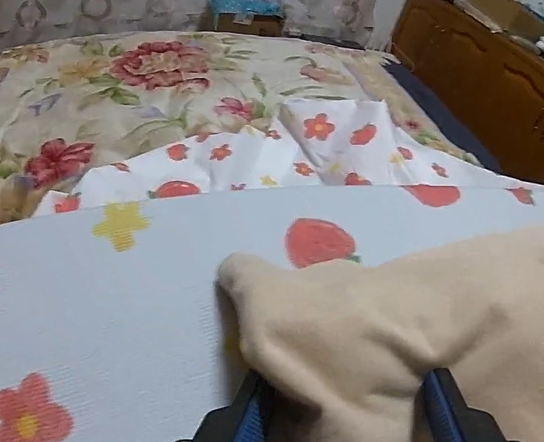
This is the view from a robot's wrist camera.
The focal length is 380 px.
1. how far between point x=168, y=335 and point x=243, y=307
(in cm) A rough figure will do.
3
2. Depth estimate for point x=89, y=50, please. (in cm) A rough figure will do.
92
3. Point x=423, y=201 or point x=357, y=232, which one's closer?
point x=357, y=232
